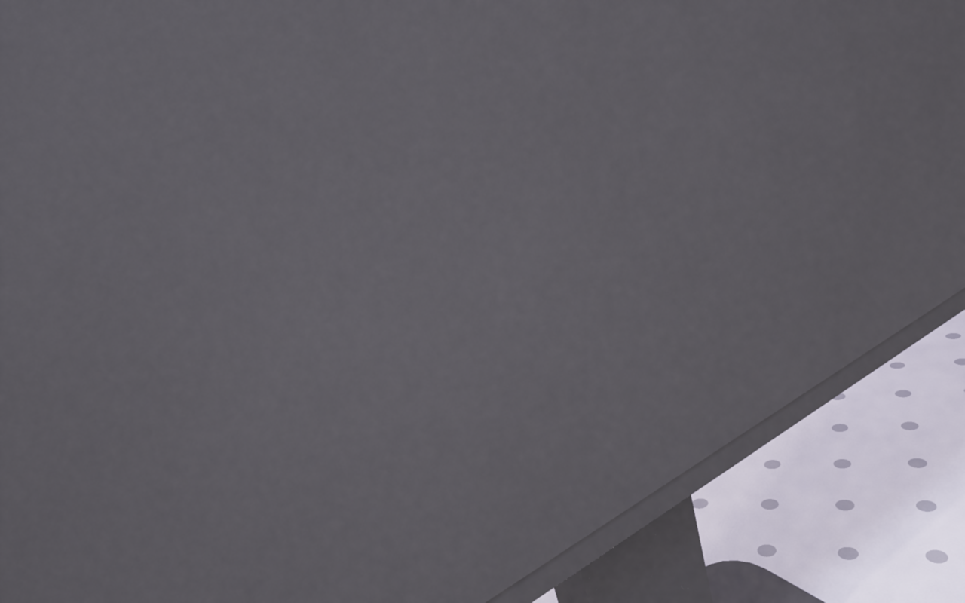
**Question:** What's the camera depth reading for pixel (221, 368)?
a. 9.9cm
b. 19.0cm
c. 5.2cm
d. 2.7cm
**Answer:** b. 19.0cm

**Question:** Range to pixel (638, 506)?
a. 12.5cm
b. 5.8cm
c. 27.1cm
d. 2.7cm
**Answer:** c. 27.1cm

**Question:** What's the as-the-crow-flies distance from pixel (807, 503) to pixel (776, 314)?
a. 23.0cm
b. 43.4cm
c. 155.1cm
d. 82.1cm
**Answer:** a. 23.0cm

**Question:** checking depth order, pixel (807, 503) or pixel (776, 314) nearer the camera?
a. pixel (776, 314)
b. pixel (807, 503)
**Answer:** a. pixel (776, 314)

